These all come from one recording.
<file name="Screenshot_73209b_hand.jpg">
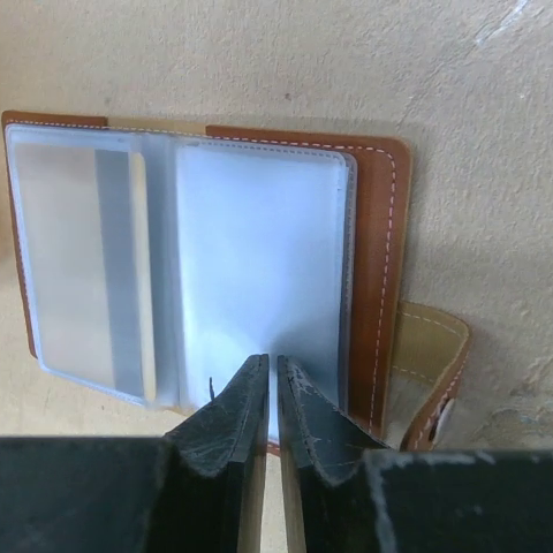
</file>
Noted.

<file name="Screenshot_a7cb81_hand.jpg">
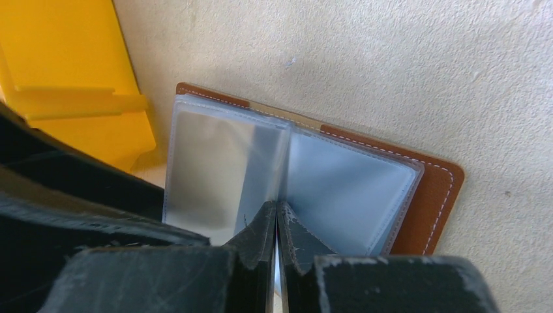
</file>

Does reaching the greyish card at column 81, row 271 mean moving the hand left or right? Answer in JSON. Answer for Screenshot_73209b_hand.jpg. {"answer": "left"}
